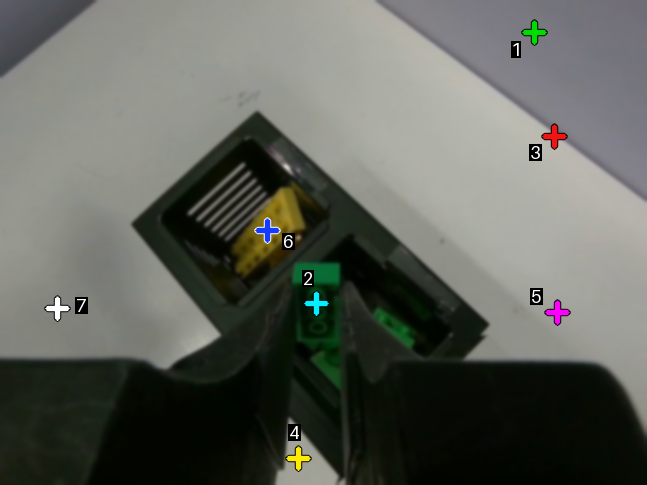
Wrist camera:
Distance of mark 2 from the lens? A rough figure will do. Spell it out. fourteen centimetres
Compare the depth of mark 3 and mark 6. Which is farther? mark 3
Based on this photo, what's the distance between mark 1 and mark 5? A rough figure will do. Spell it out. twenty-two centimetres
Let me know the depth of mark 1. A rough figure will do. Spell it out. thirty-one centimetres
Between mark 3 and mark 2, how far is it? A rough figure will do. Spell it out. thirty-three centimetres
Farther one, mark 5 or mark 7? mark 7
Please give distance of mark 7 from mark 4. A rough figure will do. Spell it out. twenty-seven centimetres
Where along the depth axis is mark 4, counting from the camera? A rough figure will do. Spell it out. thirty-two centimetres
